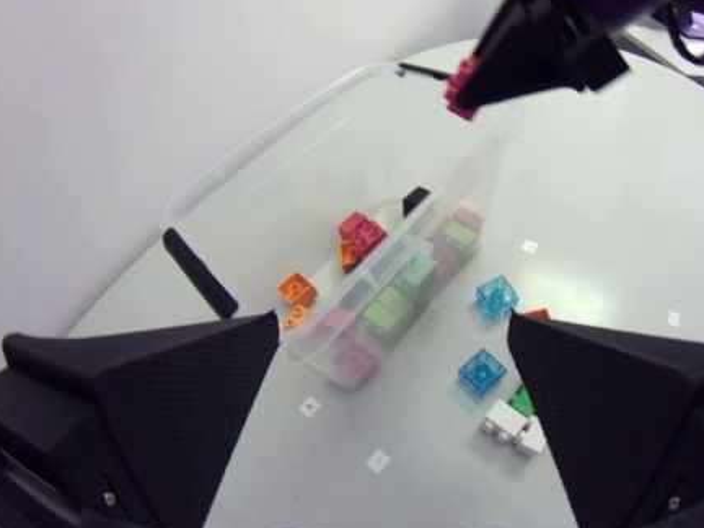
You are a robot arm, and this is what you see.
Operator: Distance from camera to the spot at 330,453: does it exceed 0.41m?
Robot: no
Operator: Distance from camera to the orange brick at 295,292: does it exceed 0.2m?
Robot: yes
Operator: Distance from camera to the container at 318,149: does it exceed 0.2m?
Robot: yes
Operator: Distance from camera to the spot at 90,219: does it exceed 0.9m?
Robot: no
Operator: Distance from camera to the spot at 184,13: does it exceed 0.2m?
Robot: yes
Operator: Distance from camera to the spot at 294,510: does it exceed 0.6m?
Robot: no
